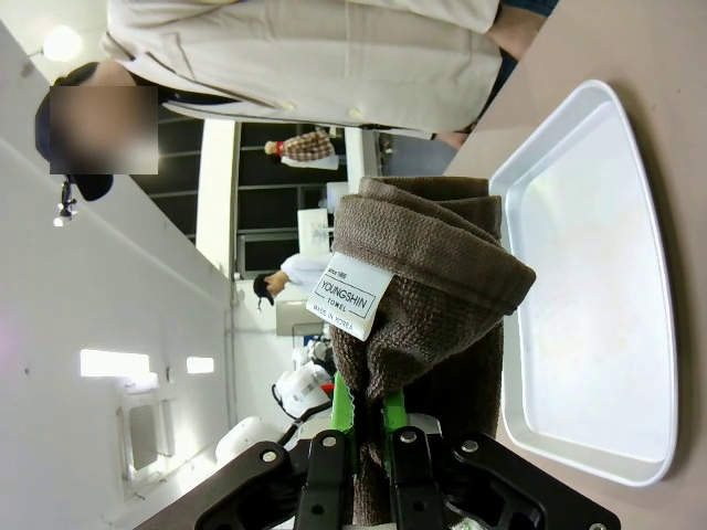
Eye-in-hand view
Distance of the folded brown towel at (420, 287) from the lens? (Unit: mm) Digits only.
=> 109
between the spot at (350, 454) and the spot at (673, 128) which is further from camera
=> spot at (673, 128)
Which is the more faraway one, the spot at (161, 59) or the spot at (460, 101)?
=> spot at (460, 101)
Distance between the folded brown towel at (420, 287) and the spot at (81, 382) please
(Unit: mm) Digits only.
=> 2635
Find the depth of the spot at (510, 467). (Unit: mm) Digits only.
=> 82
